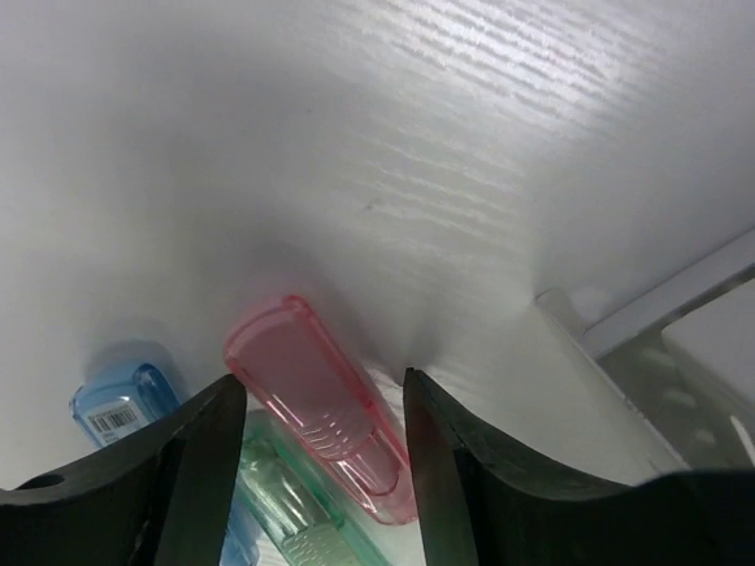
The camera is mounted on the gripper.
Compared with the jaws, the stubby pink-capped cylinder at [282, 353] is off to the left.
